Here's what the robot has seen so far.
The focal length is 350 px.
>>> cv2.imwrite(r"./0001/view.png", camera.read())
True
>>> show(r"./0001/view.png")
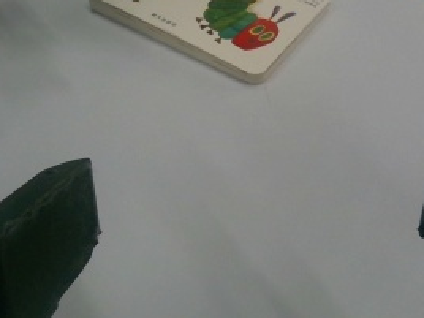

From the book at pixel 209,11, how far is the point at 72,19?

Roughly 12.6 centimetres

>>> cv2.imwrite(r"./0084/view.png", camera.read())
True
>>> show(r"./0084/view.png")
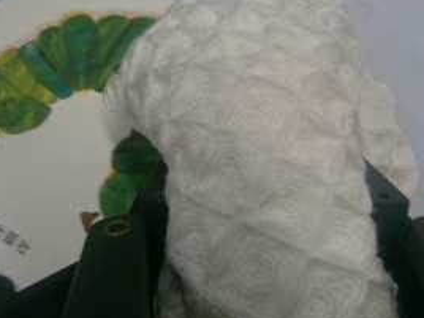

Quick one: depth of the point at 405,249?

Roughly 6.7 centimetres

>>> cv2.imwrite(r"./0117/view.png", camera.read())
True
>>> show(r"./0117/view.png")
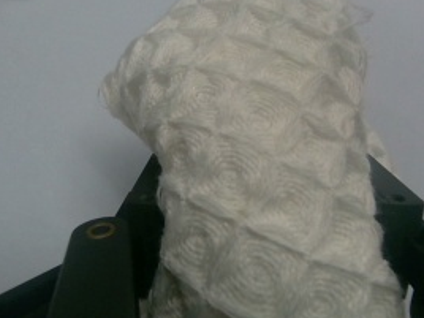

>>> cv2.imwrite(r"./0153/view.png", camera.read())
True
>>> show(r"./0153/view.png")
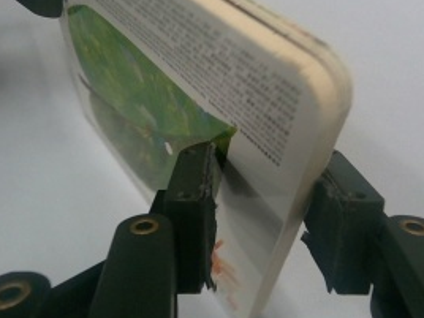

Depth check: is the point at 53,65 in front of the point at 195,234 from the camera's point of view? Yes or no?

No

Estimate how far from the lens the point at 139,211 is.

Roughly 19.7 centimetres

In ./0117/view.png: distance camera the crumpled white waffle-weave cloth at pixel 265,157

Roughly 6.3 centimetres

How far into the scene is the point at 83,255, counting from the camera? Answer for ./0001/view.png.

Roughly 8.1 centimetres

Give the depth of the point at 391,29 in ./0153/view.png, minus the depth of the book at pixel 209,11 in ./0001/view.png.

-4.8 centimetres

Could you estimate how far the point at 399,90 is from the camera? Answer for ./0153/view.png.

Roughly 20.6 centimetres

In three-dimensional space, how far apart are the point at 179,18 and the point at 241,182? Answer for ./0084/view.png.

Roughly 4.6 centimetres

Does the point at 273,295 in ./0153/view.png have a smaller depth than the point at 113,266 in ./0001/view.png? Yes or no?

Yes

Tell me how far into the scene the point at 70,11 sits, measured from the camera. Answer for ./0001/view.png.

Roughly 31.6 centimetres

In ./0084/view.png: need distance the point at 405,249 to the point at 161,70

Roughly 6.4 centimetres

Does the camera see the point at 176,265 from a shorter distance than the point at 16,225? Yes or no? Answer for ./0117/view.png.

Yes

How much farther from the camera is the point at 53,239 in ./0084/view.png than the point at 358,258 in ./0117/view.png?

5.3 centimetres

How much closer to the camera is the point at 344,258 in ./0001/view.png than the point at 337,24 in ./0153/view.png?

6.9 centimetres

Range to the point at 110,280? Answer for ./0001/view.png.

Roughly 17.9 centimetres

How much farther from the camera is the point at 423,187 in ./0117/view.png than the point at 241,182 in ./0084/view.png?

7.3 centimetres

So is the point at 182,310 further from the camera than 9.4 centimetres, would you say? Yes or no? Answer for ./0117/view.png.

No

